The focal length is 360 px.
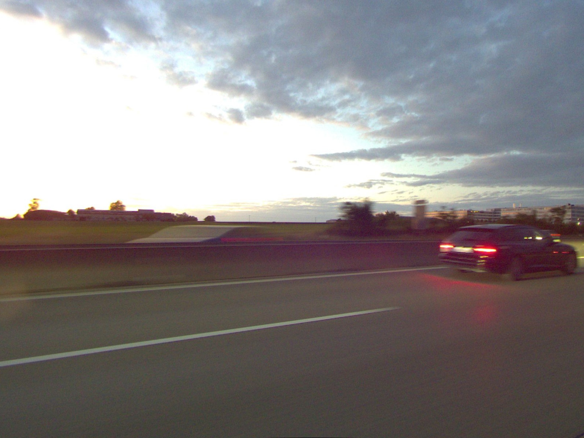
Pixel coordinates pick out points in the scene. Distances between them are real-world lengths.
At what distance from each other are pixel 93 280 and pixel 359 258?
714 cm

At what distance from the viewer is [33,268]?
7.49 meters

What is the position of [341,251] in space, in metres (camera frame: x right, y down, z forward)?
(1.52, 0.94, 10.91)

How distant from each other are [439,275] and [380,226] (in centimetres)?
3549

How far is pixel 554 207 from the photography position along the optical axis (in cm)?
6276

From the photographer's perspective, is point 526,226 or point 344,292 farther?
point 526,226

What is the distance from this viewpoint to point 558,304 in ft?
21.4

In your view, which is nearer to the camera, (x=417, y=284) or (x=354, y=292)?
(x=354, y=292)

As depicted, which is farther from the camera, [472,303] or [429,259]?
[429,259]

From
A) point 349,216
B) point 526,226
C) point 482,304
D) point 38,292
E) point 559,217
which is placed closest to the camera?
point 482,304

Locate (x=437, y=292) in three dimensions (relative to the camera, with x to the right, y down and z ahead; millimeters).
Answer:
(3104, 1504, 7504)

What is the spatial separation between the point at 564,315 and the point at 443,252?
2750 millimetres

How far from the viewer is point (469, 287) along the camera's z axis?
808cm

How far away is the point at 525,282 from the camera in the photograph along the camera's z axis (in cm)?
893

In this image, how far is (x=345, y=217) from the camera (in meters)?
40.6

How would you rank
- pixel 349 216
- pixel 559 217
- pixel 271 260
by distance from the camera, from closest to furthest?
pixel 271 260
pixel 349 216
pixel 559 217

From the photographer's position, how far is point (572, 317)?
5650 millimetres

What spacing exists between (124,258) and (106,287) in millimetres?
710

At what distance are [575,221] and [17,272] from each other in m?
81.3

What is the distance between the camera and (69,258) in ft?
25.5

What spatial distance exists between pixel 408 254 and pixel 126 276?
653cm

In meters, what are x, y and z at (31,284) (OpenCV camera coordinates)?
(-5.08, 1.22, 7.34)

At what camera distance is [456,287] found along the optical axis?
26.6 ft
